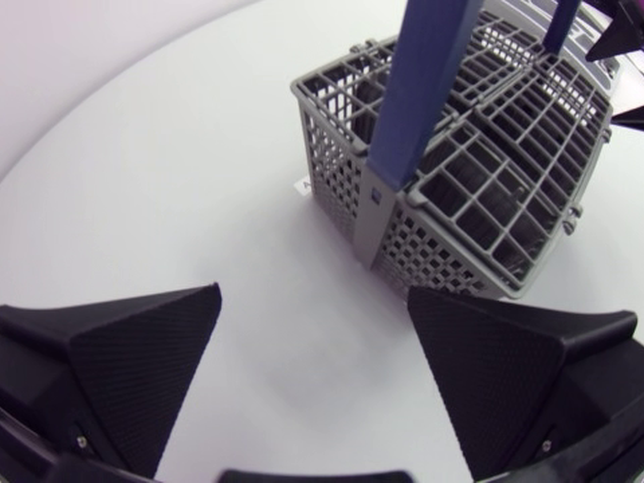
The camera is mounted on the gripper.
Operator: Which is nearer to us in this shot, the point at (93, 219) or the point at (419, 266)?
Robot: the point at (419, 266)
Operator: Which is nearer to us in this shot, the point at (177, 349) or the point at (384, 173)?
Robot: the point at (177, 349)
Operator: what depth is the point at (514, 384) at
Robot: about 5.0 cm
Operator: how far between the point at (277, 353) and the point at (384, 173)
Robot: about 15.1 cm
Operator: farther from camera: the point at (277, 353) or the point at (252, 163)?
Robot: the point at (252, 163)
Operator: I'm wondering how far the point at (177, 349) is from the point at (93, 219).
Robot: about 27.3 cm
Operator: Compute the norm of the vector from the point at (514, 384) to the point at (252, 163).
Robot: about 26.3 cm
